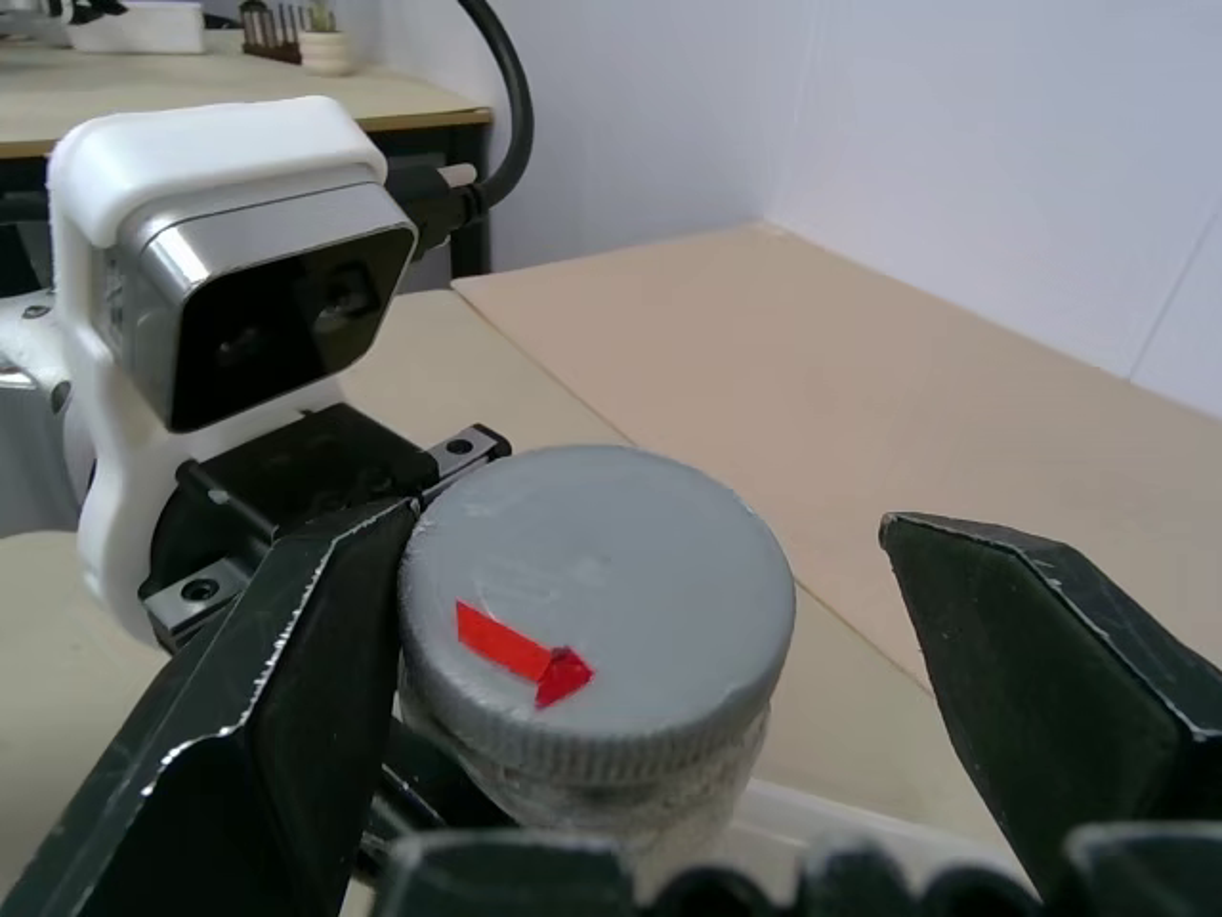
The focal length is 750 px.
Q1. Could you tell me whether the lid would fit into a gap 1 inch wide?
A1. No.

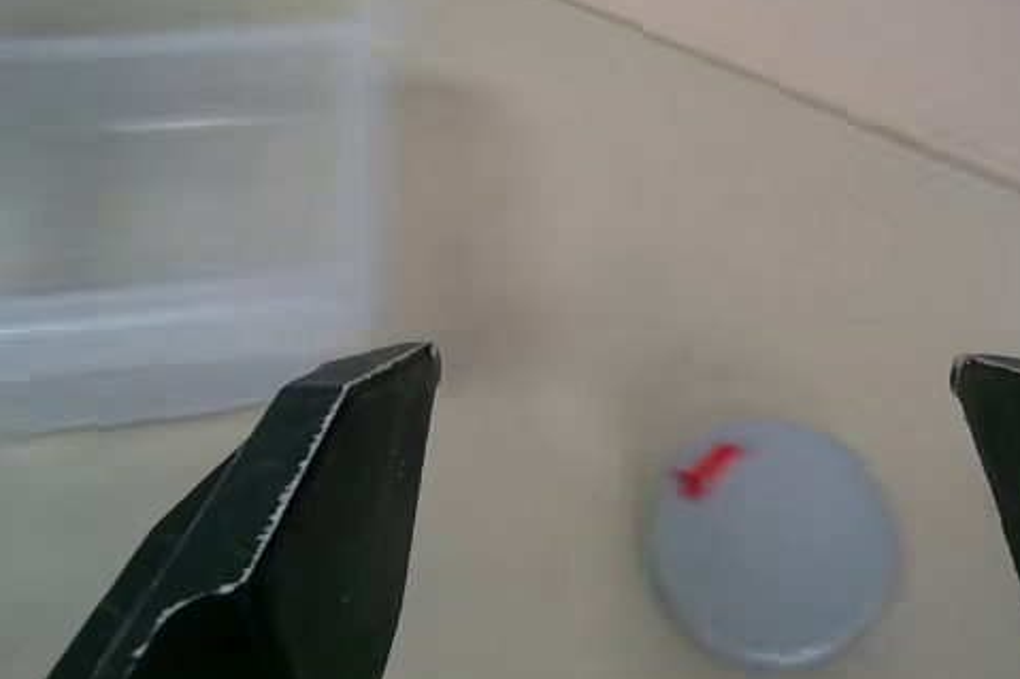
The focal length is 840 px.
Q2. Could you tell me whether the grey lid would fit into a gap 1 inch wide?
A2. No.

